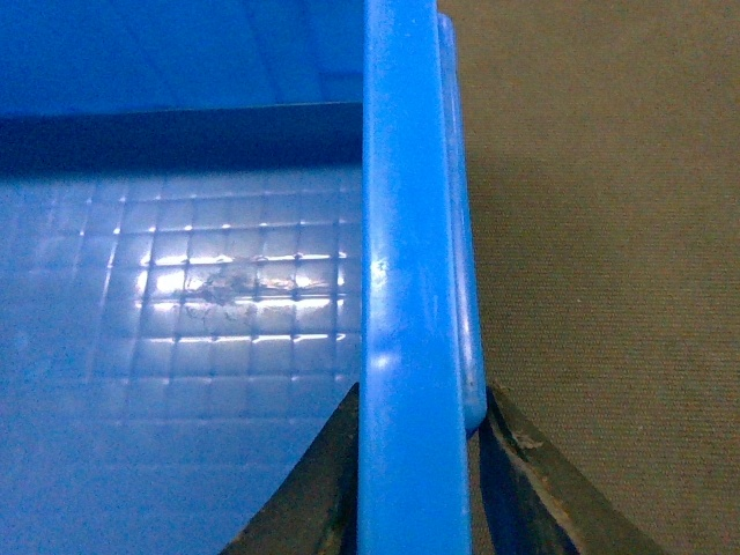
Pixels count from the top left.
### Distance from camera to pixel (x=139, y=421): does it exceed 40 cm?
no

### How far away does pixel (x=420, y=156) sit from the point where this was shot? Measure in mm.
The depth is 80 mm.

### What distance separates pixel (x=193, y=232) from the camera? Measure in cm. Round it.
The camera is 26 cm from pixel (x=193, y=232).

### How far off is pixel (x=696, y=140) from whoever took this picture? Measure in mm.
It's 276 mm away.

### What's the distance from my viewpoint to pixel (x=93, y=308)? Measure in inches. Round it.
The depth is 10 in.

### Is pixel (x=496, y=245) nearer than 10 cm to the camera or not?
no

